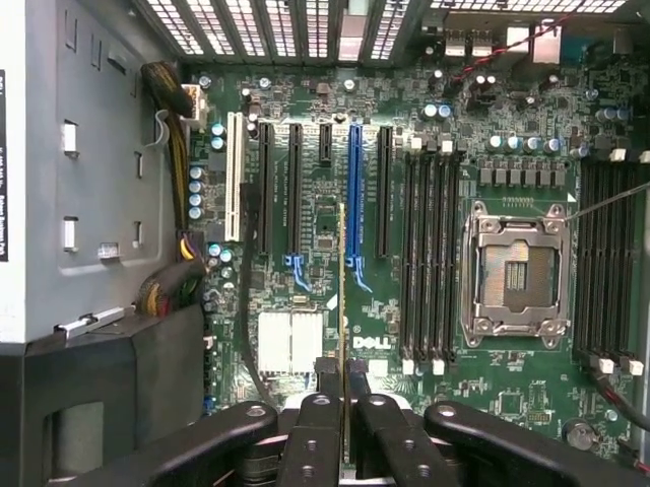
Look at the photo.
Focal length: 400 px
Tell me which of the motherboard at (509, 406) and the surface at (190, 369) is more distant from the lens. the motherboard at (509, 406)
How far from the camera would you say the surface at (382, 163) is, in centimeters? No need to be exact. approximately 27 cm
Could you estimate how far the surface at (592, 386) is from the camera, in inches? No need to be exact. approximately 11 in
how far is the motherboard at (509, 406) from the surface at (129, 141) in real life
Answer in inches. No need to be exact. approximately 12 in
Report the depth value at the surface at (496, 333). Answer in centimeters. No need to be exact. approximately 28 cm
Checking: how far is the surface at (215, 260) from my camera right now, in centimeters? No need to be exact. approximately 27 cm
